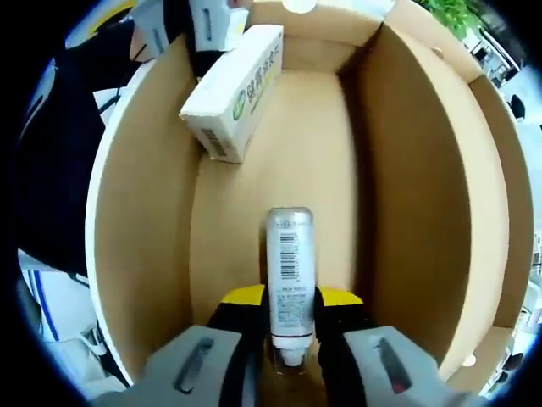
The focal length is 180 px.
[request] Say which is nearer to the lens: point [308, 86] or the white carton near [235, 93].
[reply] the white carton near [235, 93]
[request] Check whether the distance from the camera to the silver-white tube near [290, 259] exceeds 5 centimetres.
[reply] yes
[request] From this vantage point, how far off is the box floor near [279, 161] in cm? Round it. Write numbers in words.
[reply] fourteen centimetres
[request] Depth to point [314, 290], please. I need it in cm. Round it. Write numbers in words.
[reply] ten centimetres
